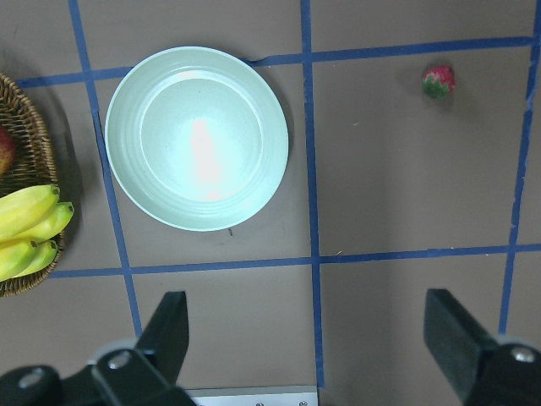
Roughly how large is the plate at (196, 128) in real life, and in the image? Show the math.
Physical size ≈ 19.6 cm
Edge pixels: (196, 47), (196, 230)
Size in the image = 230 - 47 = 183 px
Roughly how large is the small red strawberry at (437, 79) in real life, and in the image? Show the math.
Physical size ≈ 3.1 cm
Edge pixels: (435, 67), (441, 98)
Size in the image = √((441 - 435)² + (98 - 67)²) = 32 px
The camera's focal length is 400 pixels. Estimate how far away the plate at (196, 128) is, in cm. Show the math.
Distance from the camera = focal length × physical size / size in the image = 400 × 19.6 / 183 = 42.8 cm
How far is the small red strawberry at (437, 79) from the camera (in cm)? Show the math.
Distance from the camera = focal length × physical size / size in the image = 400 × 3.1 / 32 = 38.8 cm
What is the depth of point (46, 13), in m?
0.410
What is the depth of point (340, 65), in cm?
42.0
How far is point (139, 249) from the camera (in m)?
0.489
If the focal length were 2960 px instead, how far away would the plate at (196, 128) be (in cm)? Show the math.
Distance from the camera = focal length × physical size / size in the image = 2960 × 19.6 / 183 = 317.0 cm
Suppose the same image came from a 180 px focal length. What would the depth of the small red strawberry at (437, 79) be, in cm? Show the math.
Distance from the camera = focal length × physical size / size in the image = 180 × 3.1 / 32 = 17.4 cm
